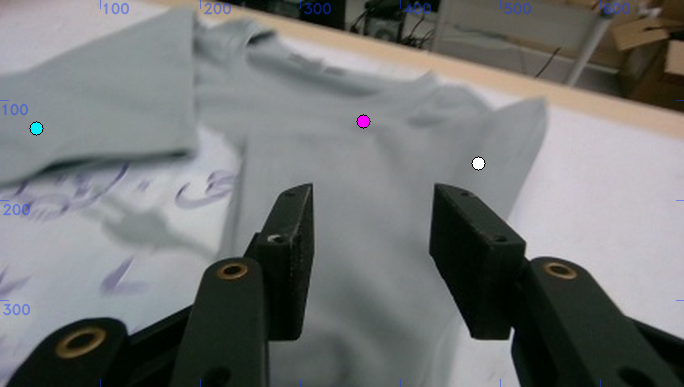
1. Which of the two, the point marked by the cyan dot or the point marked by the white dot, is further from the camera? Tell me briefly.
The point marked by the cyan dot, by depth.
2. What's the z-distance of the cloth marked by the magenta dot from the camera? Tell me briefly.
0.231 m or so.
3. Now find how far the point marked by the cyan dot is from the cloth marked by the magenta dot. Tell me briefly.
roughly 0.196 m
